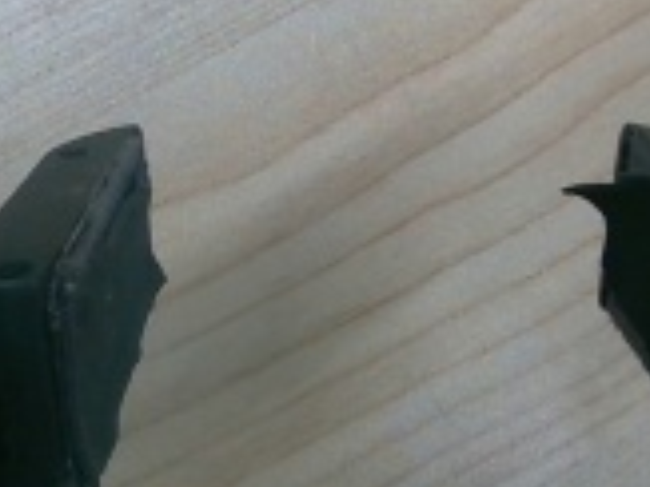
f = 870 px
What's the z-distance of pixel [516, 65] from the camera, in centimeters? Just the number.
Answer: 14.4
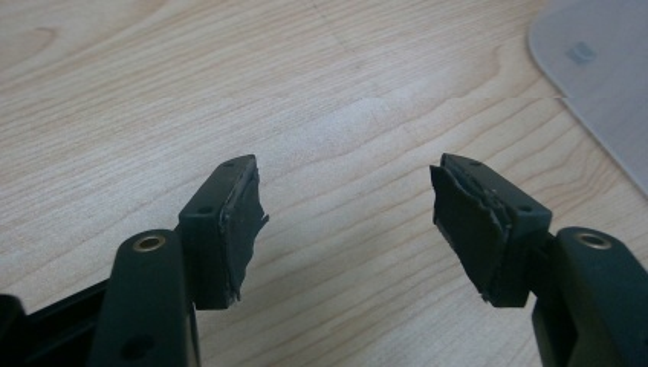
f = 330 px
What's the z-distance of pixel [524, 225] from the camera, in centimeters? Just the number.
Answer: 7.2
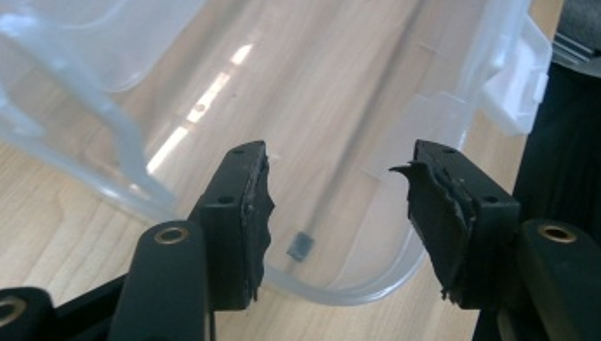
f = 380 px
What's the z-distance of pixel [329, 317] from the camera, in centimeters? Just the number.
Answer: 21.5
